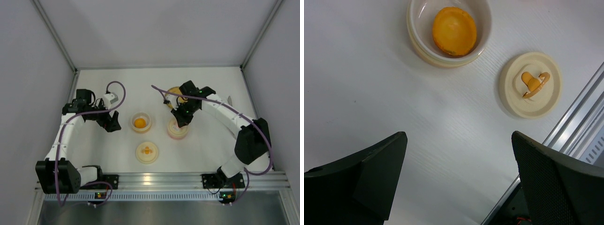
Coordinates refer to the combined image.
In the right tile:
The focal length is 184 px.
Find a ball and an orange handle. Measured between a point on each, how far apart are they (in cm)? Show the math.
Ball: pixel (454, 31), depth ≈ 24.9 cm
Orange handle: pixel (542, 84), depth ≈ 29.6 cm
Difference in the image plane ≈ 15.7 cm
Depth difference = 29.6 − 24.9 = 4.7 cm
Total distance = √(difference in the image plane² + depth difference²) = √(15.7² + 4.7²) = 16.4 cm
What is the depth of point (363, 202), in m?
0.085
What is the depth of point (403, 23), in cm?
26.7
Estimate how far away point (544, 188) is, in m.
0.092
